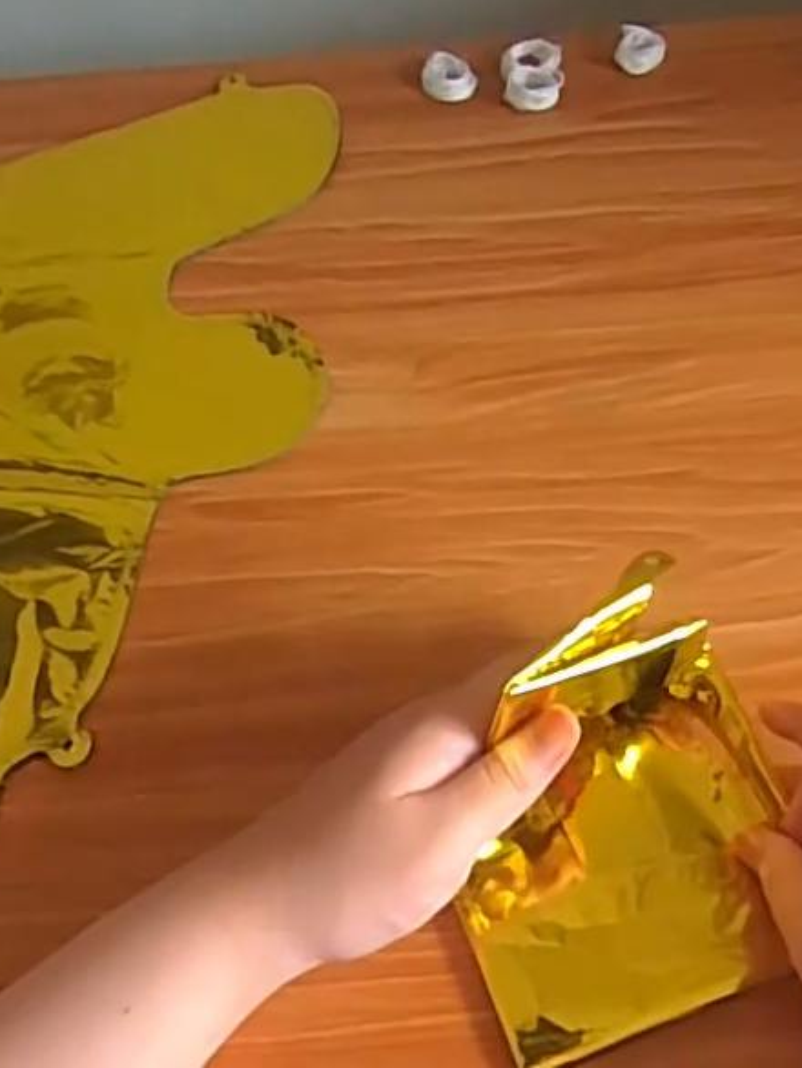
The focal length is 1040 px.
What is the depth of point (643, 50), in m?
0.590
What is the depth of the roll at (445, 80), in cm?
59.3
